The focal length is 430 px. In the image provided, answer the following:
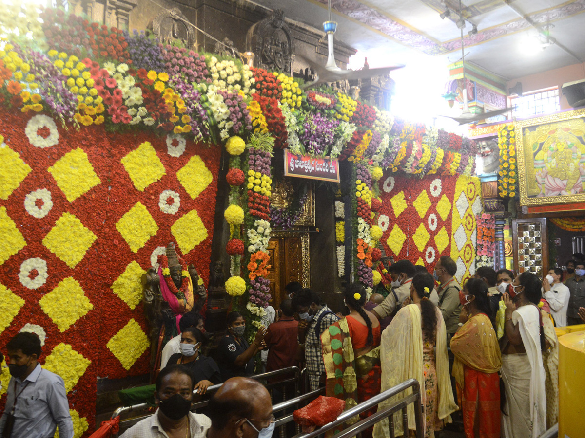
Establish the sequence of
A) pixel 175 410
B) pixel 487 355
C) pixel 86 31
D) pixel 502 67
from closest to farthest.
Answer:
pixel 175 410 < pixel 487 355 < pixel 86 31 < pixel 502 67

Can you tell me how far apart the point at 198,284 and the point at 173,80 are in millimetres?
2664

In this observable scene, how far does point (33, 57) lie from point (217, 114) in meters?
2.13

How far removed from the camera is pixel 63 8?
4746 mm

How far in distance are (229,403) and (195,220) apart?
4568 mm

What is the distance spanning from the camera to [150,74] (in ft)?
16.9

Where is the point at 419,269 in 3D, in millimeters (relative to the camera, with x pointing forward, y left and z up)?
(5438, -1604, -637)

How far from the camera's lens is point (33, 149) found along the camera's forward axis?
4.64m

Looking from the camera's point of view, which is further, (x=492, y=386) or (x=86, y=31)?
(x=86, y=31)

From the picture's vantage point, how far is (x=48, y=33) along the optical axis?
4547mm

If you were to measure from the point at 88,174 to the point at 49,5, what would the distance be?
2734 millimetres

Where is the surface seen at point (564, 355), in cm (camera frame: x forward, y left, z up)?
(126, -80, -40)

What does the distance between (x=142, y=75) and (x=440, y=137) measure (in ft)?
23.5

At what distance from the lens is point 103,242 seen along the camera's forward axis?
5.12m

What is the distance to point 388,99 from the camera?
8.89 m

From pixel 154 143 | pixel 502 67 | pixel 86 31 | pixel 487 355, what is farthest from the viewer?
pixel 502 67

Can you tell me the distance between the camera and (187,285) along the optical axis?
5523 mm

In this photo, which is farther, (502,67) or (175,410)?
(502,67)

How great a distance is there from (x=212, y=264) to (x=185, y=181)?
48.2 inches

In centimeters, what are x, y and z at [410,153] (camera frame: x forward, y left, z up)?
(897, -245, 137)

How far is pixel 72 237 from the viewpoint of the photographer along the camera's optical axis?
192 inches

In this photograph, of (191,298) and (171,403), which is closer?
(171,403)

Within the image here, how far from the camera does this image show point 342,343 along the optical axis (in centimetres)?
372
